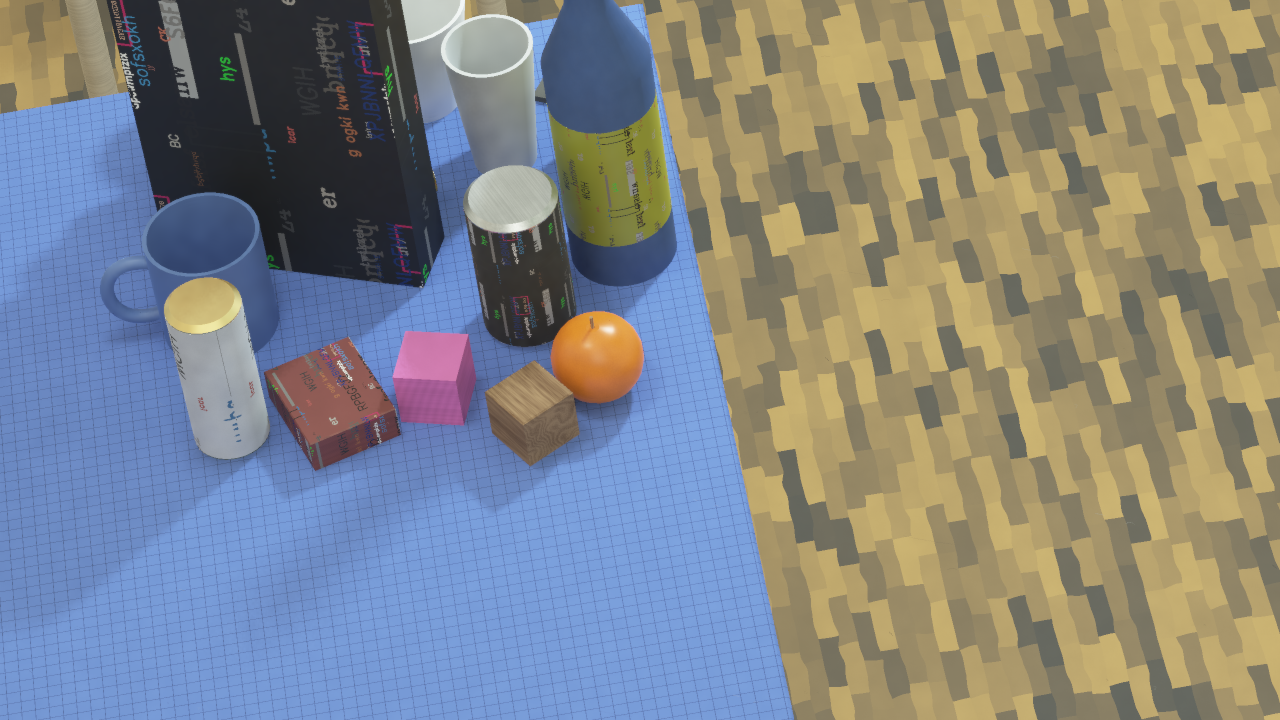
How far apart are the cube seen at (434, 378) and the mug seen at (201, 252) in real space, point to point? Roughly 0.23 m.
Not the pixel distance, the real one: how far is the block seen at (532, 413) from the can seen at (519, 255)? Roughly 0.11 m.
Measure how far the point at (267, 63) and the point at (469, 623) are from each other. Roughly 0.42 m.
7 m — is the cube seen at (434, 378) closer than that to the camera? Yep.
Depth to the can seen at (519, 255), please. Roughly 3.51 m.
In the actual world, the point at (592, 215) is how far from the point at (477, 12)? Roughly 1.54 m.
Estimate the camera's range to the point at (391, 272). Roughly 3.63 m.
